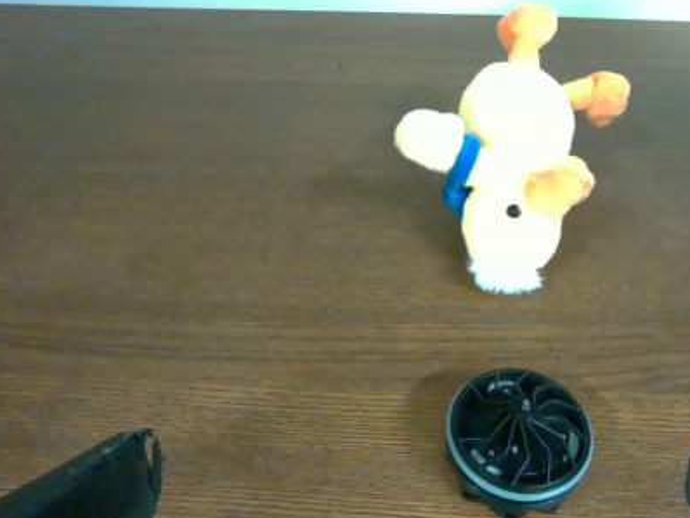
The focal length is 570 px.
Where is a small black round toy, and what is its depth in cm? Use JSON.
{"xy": [519, 425], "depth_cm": 19.7}
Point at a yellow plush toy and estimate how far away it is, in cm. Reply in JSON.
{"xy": [500, 146], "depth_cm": 27.5}
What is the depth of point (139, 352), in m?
0.250
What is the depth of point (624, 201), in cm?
33.3
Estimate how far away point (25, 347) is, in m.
0.251
